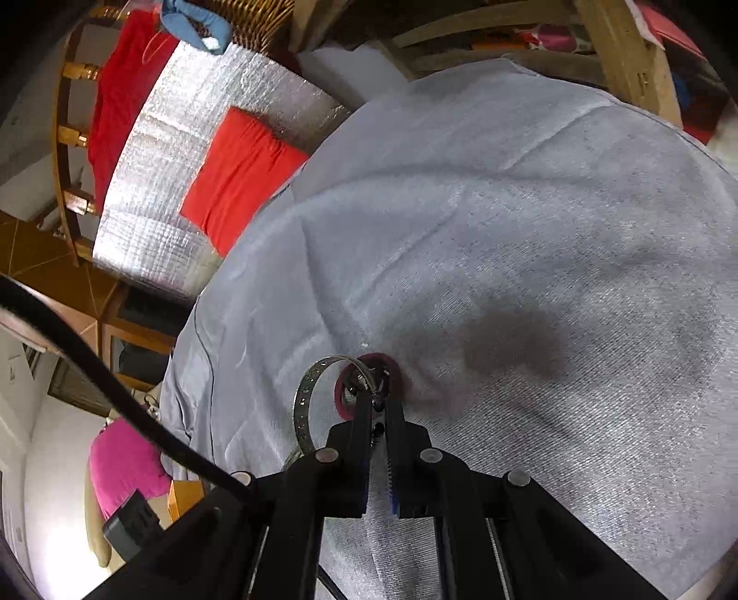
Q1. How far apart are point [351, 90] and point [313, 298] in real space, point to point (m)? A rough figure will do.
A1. Somewhere around 0.83 m.

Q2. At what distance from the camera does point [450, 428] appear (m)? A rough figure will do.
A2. About 0.14 m from the camera.

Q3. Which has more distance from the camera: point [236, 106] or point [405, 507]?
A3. Point [236, 106], it's more distant.

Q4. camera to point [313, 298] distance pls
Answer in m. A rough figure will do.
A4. The depth is 0.30 m.

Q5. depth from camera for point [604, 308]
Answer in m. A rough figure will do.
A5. Its depth is about 0.10 m.

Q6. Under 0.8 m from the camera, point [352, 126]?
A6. Yes

